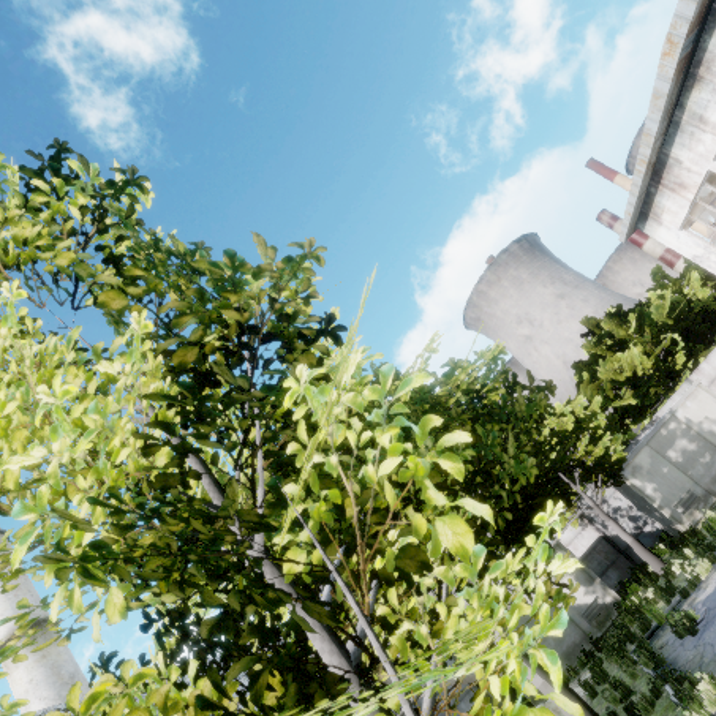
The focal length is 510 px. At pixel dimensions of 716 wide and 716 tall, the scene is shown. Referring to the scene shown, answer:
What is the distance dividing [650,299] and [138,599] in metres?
32.9

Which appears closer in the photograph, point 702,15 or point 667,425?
point 702,15

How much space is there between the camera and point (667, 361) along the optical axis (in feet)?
82.7

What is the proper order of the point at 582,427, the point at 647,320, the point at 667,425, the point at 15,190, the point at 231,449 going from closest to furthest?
the point at 231,449 → the point at 15,190 → the point at 582,427 → the point at 667,425 → the point at 647,320

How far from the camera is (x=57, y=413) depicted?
3.04 meters

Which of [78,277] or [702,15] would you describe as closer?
[78,277]

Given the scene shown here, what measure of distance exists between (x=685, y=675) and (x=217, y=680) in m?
11.2

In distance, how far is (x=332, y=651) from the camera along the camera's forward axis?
138 inches

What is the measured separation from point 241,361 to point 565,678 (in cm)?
1896

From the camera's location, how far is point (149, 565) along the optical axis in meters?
2.46

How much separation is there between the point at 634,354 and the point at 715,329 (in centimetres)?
698

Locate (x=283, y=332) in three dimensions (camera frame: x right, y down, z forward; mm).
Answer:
(-536, -183, 3921)

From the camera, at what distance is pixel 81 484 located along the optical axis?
311cm

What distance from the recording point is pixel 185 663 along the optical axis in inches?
254

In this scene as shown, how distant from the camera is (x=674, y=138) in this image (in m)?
17.7

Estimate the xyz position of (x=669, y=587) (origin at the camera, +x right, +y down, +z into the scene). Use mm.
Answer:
(9757, 7178, 14642)

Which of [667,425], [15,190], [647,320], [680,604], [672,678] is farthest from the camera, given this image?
[647,320]

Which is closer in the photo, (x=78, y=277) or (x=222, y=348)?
(x=222, y=348)

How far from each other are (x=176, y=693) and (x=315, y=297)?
2876 millimetres

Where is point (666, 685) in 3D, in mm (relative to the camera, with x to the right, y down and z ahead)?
(6605, 7005, 9971)

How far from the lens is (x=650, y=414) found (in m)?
25.5

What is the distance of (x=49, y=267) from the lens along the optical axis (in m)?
4.83

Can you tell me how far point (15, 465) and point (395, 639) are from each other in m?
2.37
